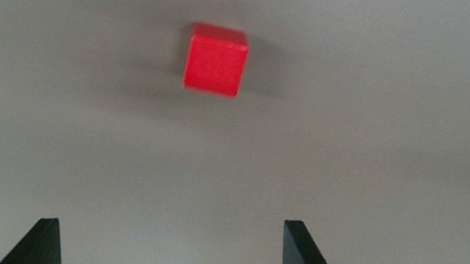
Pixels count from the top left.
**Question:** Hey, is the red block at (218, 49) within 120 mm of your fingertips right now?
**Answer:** No

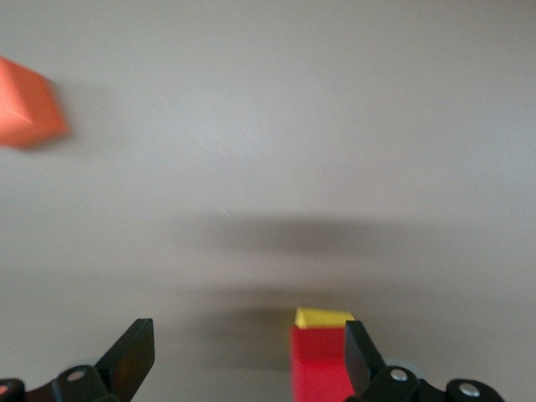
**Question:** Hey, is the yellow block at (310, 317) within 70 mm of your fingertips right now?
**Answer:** No

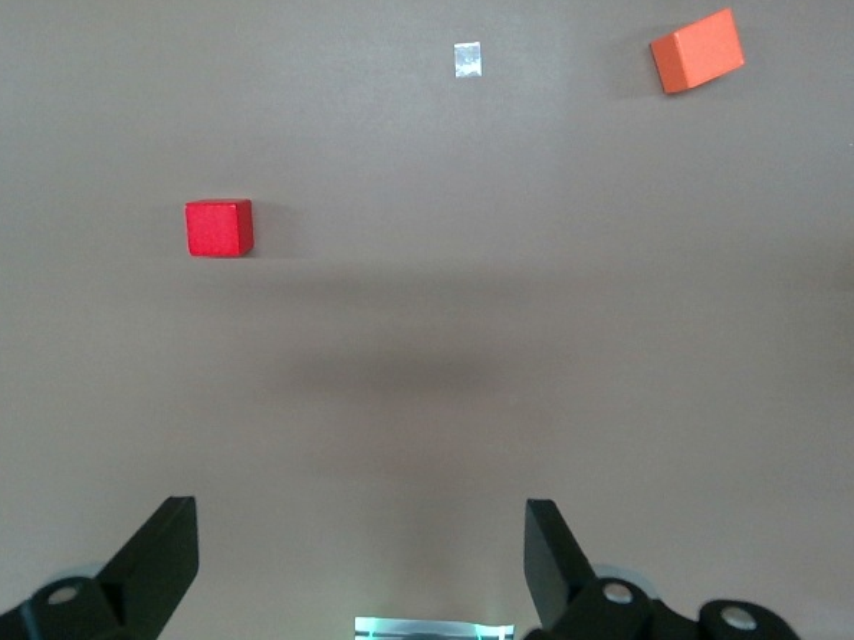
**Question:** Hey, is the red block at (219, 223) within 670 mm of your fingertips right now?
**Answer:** Yes

